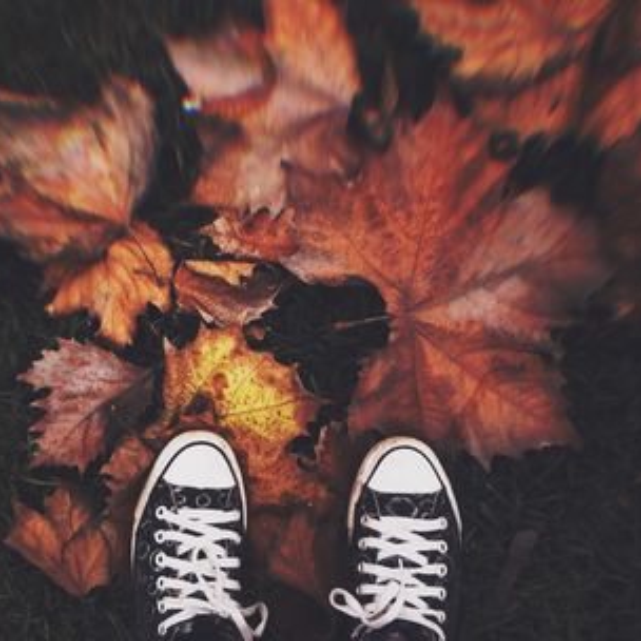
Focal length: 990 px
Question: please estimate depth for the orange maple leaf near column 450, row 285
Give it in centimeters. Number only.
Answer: 77.5

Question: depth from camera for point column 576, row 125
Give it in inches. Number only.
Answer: 31.5

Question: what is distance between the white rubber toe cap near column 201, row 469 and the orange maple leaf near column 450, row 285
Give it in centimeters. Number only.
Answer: 28.4

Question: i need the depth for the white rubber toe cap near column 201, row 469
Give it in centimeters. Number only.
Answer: 88.6

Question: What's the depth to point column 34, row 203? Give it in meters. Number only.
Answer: 0.784

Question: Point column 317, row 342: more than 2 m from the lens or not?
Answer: No

